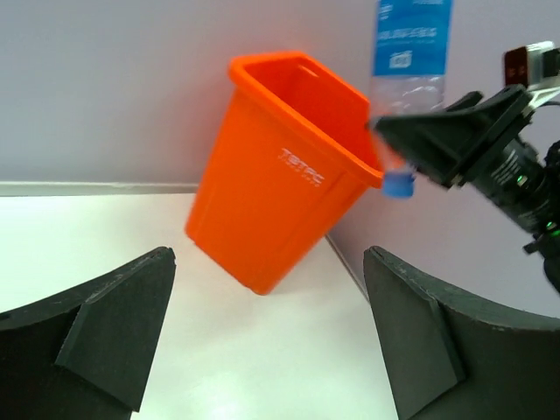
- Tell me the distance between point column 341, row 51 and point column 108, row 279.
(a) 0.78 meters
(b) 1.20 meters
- a
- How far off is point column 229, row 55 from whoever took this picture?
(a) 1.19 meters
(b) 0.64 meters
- b
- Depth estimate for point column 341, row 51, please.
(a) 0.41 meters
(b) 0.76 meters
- b
